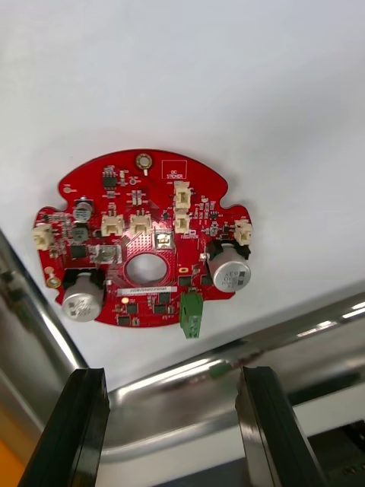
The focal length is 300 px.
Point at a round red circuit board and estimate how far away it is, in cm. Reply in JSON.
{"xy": [144, 240], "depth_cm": 12.8}
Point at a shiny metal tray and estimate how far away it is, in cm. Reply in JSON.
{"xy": [228, 366], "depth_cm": 16.0}
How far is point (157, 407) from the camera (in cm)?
15.8
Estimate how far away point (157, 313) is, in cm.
15.0
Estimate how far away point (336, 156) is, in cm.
13.5
